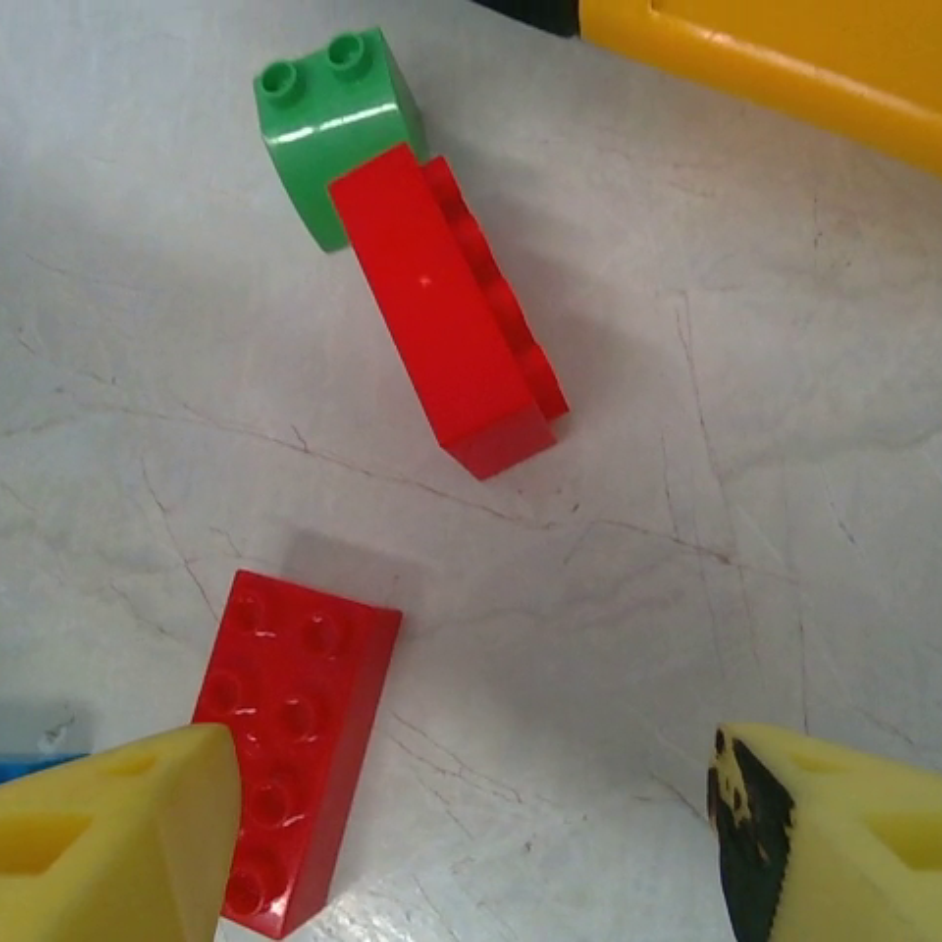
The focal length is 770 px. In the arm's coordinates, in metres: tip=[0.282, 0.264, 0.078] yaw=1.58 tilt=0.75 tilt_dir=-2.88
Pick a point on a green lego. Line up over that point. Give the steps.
Green lego: pixel (336, 106)
Going straight down, the gripper lands at: (546, 731)
Offset right in the image: about -0.036 m
Offset up in the image: about 0.130 m
Image right, in the arm's axes = (cos(yaw), sin(yaw)) = (cos(1.58), sin(1.58)) = (-0.009, 1.000)
Image up, in the arm's axes = (-sin(yaw), cos(yaw)) = (-1.000, -0.009)
Move = offset right * image right + offset up * image up = -0.036 * (-0.009, 1.000) + 0.130 * (-1.000, -0.009) = (-0.130, -0.037) m
Goal = tip + move = (0.282, 0.264) + (-0.130, -0.037) = (0.152, 0.227) m
Distance to move = sqrt((-0.130)^2 + (-0.037)^2) = 0.135 m
Lined up already (within 0.02 m)? 0.135 >= 0.02, so no
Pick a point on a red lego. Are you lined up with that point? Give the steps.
Red lego: pixel (483, 381)
Going straight down, the gripper lands at: (546, 731)
Offset right in the image: about -0.004 m
Offset up in the image: about 0.063 m
Image right, in the arm's axes = (cos(yaw), sin(yaw)) = (cos(1.58), sin(1.58)) = (-0.009, 1.000)
Image up, in the arm's axes = (-sin(yaw), cos(yaw)) = (-1.000, -0.009)
Move = offset right * image right + offset up * image up = -0.004 * (-0.009, 1.000) + 0.063 * (-1.000, -0.009) = (-0.063, -0.005) m
Goal = tip + move = (0.282, 0.264) + (-0.063, -0.005) = (0.219, 0.259) m
Distance to move = sqrt((-0.063)^2 + (-0.005)^2) = 0.063 m
Lined up (within 0.02 m)? 0.063 >= 0.02, so no
